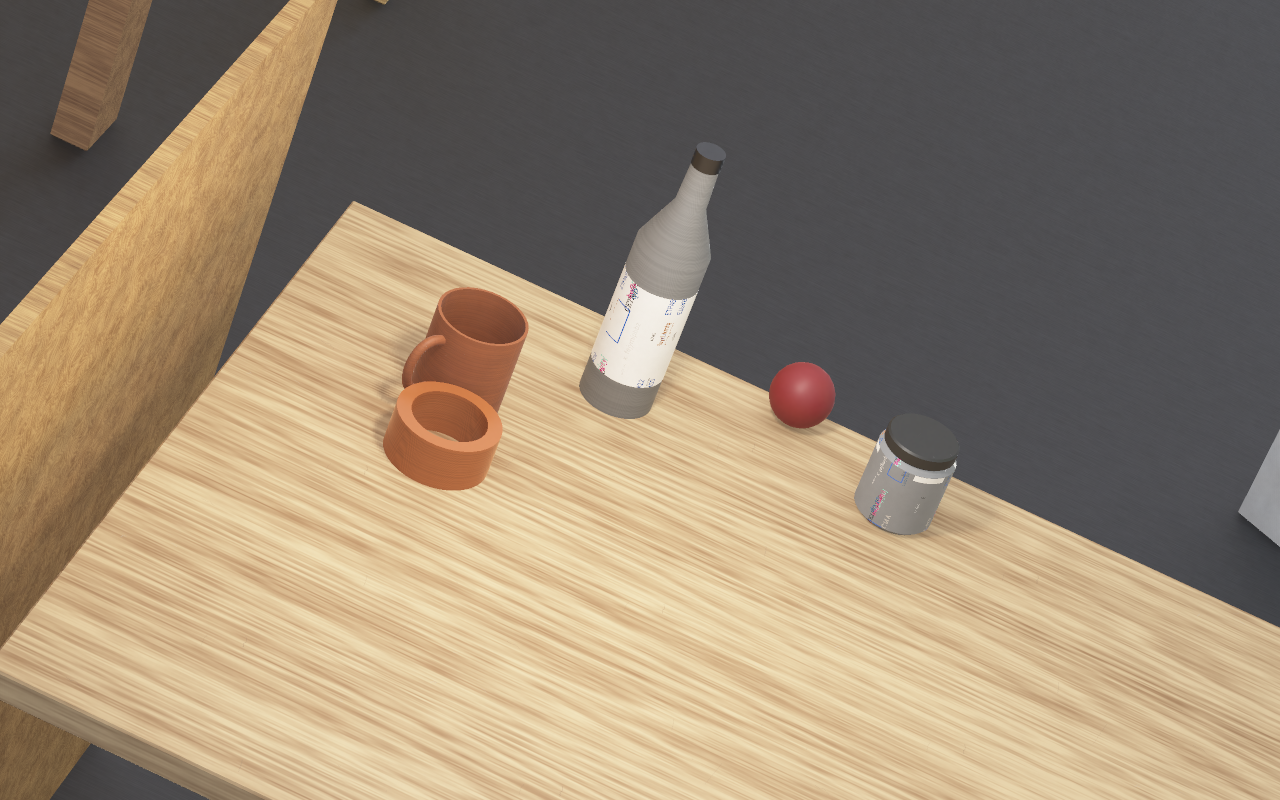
### Estimate depth: the spot at [699, 168]. Answer in cm.
423

### Estimate depth: the jar at pixel [907, 474]. Answer in cm.
431

### Estimate depth: the spot at [1236, 253]. Answer in cm.
667

### Estimate depth: the spot at [545, 671]. Answer in cm.
402

### Estimate depth: the mug at pixel [470, 344]. Answer in cm.
422

